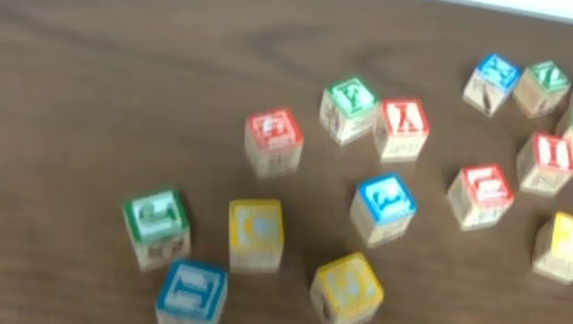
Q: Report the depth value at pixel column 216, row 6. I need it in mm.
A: About 473 millimetres
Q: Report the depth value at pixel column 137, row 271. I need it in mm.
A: About 337 millimetres
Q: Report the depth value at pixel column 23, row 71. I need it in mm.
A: About 412 millimetres
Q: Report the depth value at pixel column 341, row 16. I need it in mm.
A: About 484 millimetres
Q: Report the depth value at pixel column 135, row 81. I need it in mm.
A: About 418 millimetres
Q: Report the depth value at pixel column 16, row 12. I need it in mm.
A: About 444 millimetres
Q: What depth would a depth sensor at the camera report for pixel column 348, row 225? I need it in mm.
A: About 367 millimetres
